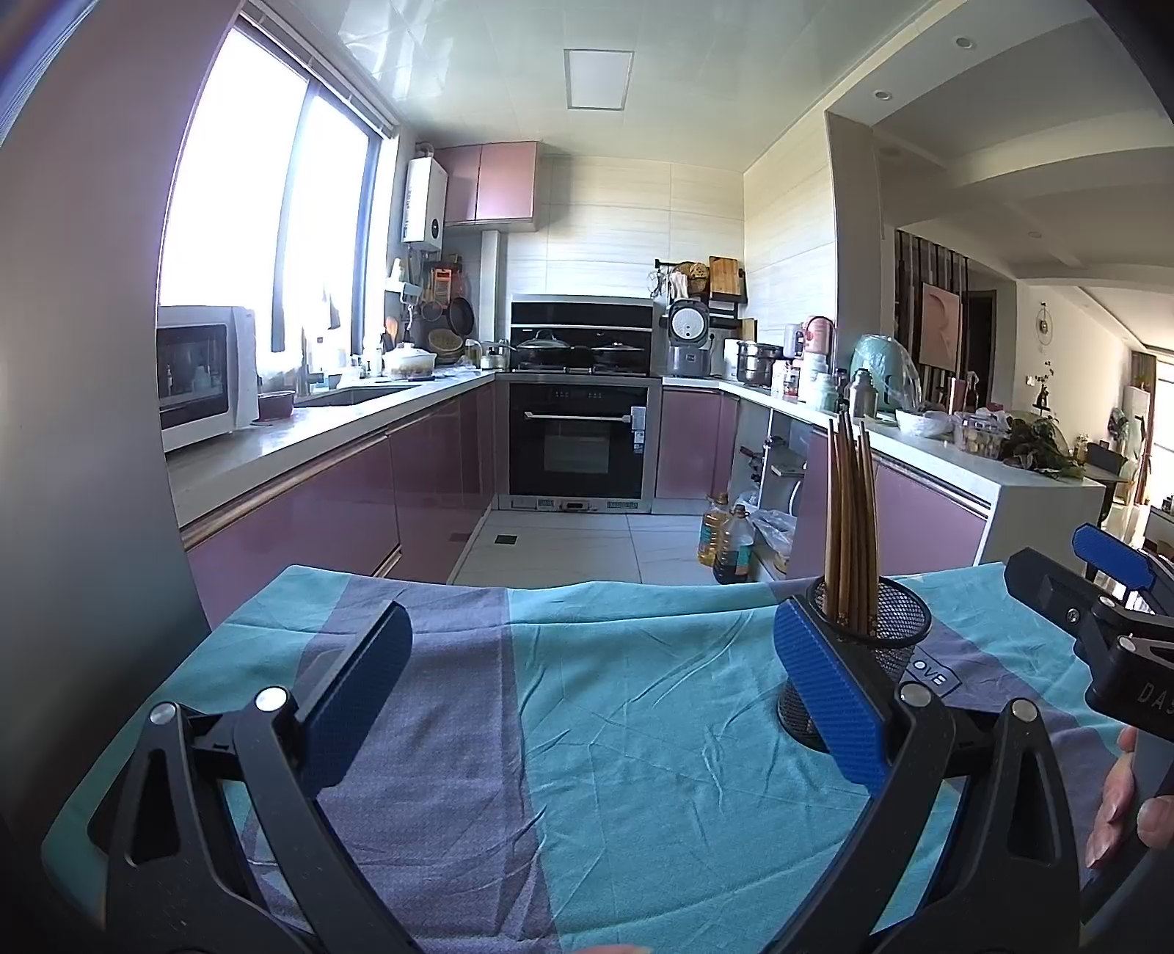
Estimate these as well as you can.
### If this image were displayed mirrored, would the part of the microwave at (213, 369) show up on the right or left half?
right

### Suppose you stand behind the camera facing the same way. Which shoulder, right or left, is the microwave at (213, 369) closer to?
left

